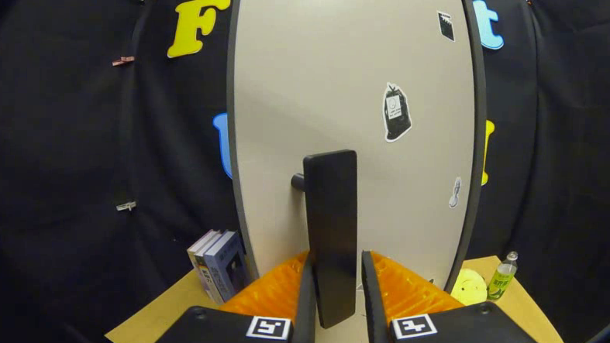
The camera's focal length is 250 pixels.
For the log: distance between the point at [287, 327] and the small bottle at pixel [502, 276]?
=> 68.9 centimetres
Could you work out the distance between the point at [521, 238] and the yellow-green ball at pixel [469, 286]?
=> 58.0 centimetres
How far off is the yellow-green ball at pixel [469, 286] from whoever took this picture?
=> 51.8 centimetres
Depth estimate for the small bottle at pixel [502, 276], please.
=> 45.9 centimetres
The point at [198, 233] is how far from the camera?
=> 98.4 centimetres
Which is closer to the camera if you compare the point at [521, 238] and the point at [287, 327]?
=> The point at [287, 327]
